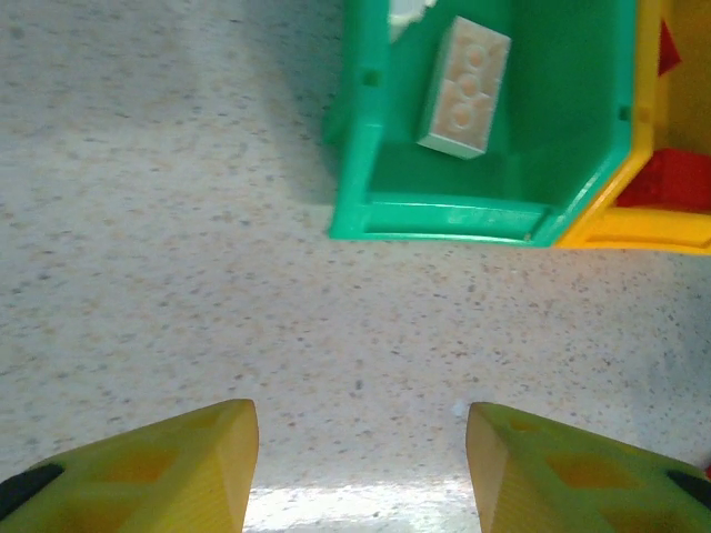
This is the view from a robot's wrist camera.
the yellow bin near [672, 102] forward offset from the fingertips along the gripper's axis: 0.23 m
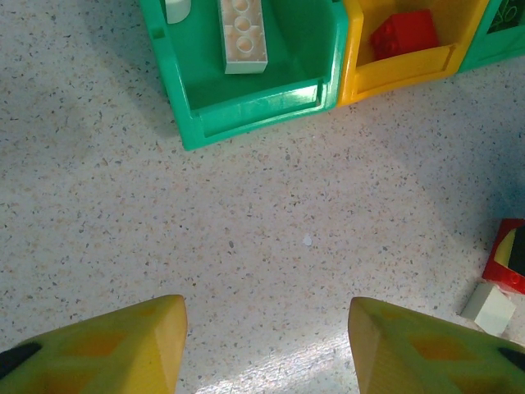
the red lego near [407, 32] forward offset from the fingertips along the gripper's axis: 0.23 m
